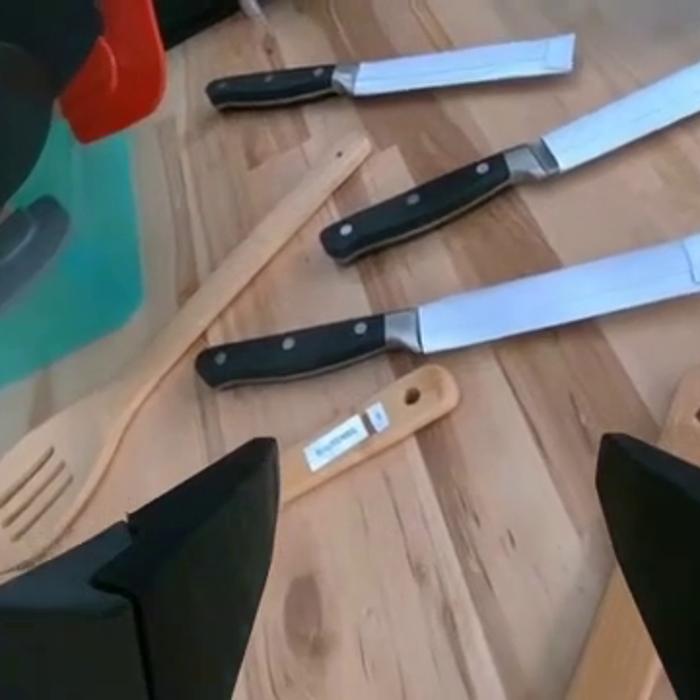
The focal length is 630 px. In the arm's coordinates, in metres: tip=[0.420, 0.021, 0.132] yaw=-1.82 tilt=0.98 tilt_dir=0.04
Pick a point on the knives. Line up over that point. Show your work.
Knives: at (465, 319)
Going straight down, the gripper lands at: (575, 598)
Offset right in the picture ~ -0.027 m
Offset up in the picture ~ 0.114 m
Picture right, in the arm's axes = (cos(yaw), sin(yaw)) = (cos(-1.82), sin(-1.82)) = (-0.247, -0.969)
Picture up, in the arm's axes = (-sin(yaw), cos(yaw)) = (0.969, -0.247)
Move = offset right * picture right + offset up * picture up = -0.027 * (-0.247, -0.969) + 0.114 * (0.969, -0.247) = (0.117, -0.002) m
New position = tip + move = (0.420, 0.021) + (0.117, -0.002) = (0.537, 0.019) m
Length of the move = sqrt(0.117**2 + (-0.002)**2) = 0.117 m
Lined up before moving (within 0.02 m)? 0.117 >= 0.02, so no
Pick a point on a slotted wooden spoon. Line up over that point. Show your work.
Slotted wooden spoon: at (84, 434)
Going straight down, the gripper lands at: (575, 598)
Offset right in the picture ~ -0.232 m
Offset up in the picture ~ 0.094 m
Picture right, in the arm's axes = (cos(yaw), sin(yaw)) = (cos(-1.82), sin(-1.82)) = (-0.247, -0.969)
Picture up, in the arm's axes = (-sin(yaw), cos(yaw)) = (0.969, -0.247)
Move = offset right * picture right + offset up * picture up = -0.232 * (-0.247, -0.969) + 0.094 * (0.969, -0.247) = (0.148, 0.202) m
New position = tip + move = (0.420, 0.021) + (0.148, 0.202) = (0.568, 0.223) m
Length of the move = sqrt(0.148**2 + 0.202**2) = 0.250 m
Lined up before moving (within 0.02 m)? 0.250 >= 0.02, so no
